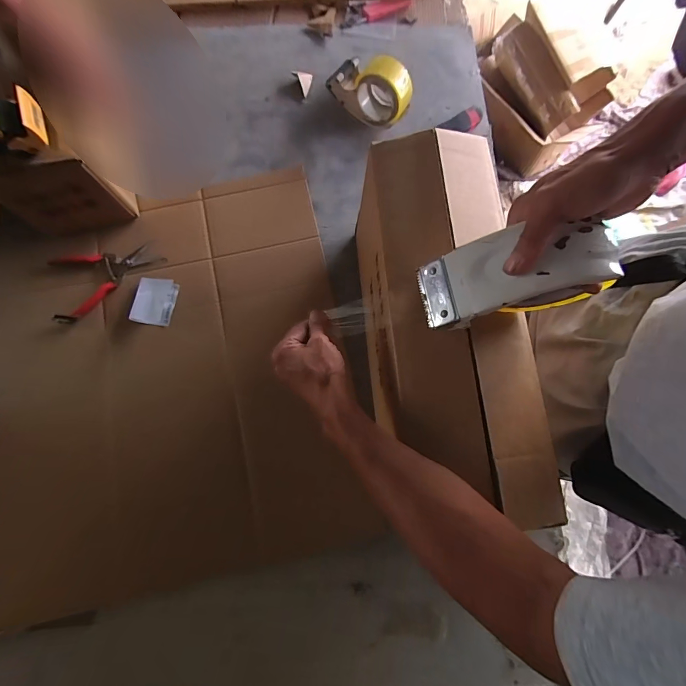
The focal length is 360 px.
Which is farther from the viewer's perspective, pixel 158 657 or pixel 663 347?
pixel 158 657

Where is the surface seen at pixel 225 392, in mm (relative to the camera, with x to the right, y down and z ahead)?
(-205, 86, 625)

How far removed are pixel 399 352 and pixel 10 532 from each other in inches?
25.64

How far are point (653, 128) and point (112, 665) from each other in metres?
0.84

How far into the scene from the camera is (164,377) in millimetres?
609

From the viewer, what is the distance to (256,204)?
2.166ft

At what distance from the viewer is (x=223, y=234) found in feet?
2.12

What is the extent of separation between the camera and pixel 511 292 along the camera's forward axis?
0.30 metres

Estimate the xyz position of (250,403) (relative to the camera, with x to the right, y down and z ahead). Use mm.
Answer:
(-162, 106, 630)

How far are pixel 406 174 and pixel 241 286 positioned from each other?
0.35 m

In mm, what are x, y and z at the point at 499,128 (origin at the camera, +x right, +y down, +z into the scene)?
(631, -866, 1444)

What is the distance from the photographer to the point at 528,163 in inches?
58.93

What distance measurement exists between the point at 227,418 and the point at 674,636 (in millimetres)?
572

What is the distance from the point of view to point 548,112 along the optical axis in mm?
1260

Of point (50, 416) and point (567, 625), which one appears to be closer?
point (567, 625)

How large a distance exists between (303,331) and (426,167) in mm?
239

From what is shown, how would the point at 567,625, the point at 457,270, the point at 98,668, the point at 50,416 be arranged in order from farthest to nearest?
the point at 50,416 → the point at 98,668 → the point at 457,270 → the point at 567,625

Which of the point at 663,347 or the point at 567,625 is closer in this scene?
the point at 567,625

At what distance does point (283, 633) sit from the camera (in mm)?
511

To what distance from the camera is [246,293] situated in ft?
2.10

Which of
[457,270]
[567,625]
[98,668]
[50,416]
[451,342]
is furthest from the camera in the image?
[50,416]

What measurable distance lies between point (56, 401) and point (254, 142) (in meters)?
0.58

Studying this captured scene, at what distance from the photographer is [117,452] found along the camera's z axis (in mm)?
590
